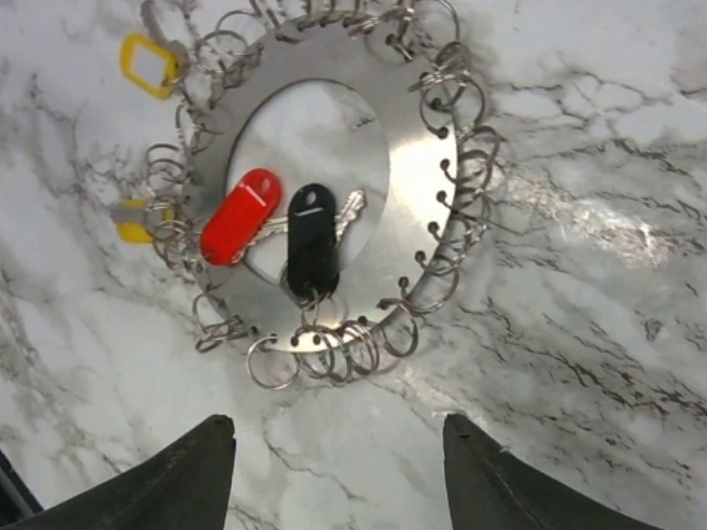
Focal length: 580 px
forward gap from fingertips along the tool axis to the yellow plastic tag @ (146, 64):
21.9cm
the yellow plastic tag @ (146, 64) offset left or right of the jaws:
10.0cm left
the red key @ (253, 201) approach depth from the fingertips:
13.0cm
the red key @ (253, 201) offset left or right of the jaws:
3.9cm left
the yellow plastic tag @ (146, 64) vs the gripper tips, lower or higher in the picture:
higher
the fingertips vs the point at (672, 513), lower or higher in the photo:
higher
